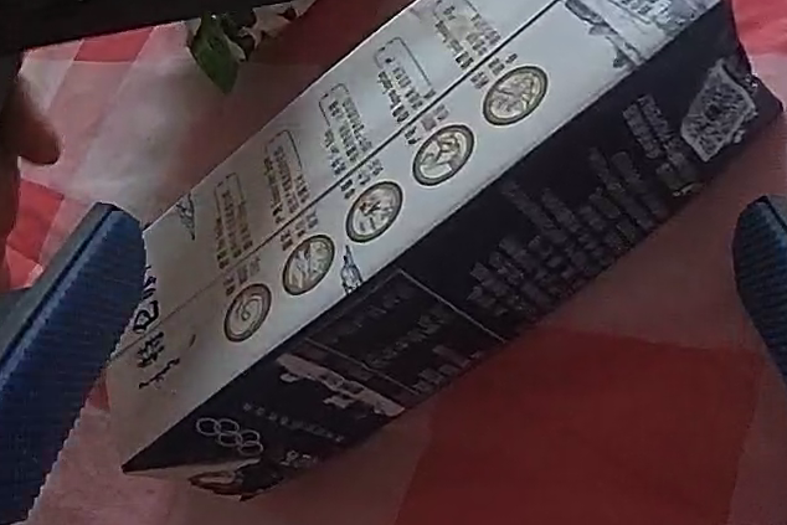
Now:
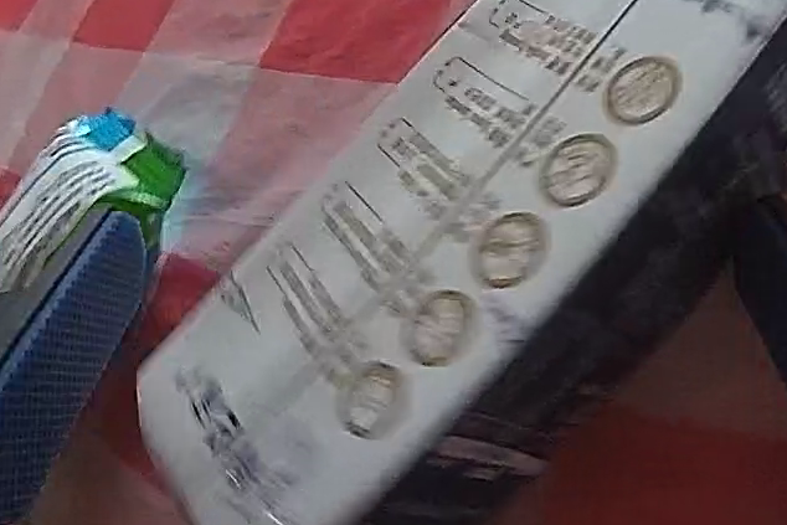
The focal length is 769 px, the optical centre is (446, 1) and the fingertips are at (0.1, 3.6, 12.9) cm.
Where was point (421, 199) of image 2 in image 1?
[332, 155]
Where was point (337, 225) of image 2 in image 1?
[271, 165]
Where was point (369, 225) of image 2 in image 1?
[291, 169]
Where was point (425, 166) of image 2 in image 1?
[344, 128]
